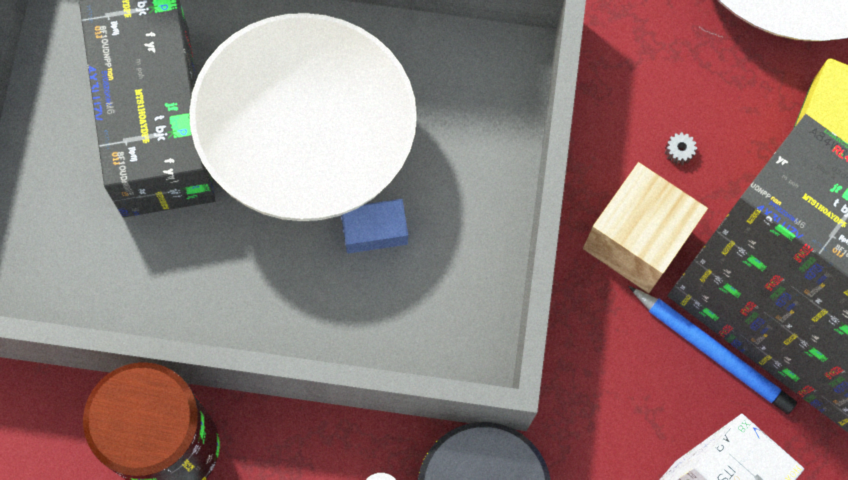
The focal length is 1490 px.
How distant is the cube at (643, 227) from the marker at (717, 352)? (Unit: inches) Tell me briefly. Close to 4.0 inches.
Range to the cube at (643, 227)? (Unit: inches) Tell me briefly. About 38.0 inches from the camera.
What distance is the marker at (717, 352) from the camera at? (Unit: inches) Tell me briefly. Somewhere near 38.8 inches.
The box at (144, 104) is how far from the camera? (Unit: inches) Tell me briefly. About 37.8 inches from the camera.
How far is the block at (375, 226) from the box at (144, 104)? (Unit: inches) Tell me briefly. It's about 6.7 inches.
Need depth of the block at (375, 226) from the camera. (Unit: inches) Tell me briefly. 38.9 inches or so.
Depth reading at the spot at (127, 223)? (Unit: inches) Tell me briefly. Its depth is about 39.8 inches.
